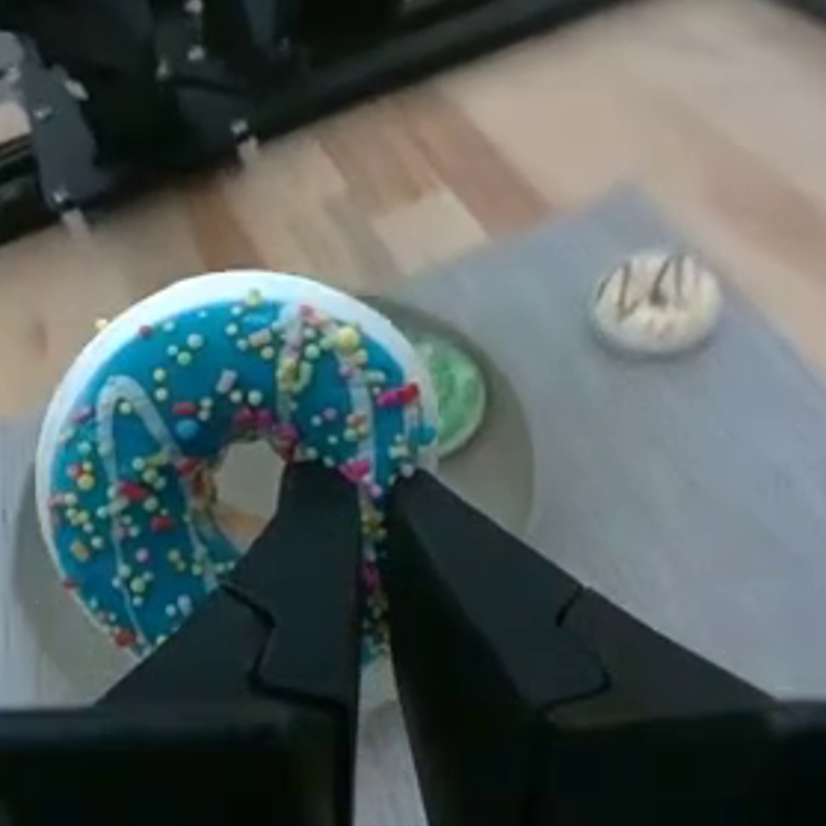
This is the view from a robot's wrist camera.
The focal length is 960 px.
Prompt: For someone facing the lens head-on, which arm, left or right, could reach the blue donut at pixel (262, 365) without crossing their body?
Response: right

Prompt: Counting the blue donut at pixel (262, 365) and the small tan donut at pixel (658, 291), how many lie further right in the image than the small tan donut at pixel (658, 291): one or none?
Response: none

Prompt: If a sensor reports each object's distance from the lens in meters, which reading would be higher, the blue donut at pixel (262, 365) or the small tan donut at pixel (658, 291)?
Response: the small tan donut

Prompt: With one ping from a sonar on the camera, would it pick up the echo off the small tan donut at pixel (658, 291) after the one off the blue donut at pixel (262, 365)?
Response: yes

